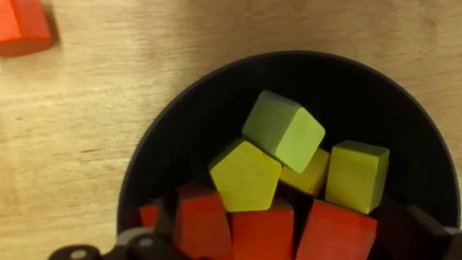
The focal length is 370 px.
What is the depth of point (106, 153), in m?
0.238
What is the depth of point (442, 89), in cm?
24.1
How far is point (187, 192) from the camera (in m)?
0.213
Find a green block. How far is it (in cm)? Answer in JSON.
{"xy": [282, 129], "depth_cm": 18.9}
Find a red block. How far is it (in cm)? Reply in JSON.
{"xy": [339, 232], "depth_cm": 21.3}
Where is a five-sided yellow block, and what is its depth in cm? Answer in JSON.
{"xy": [244, 170], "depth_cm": 19.9}
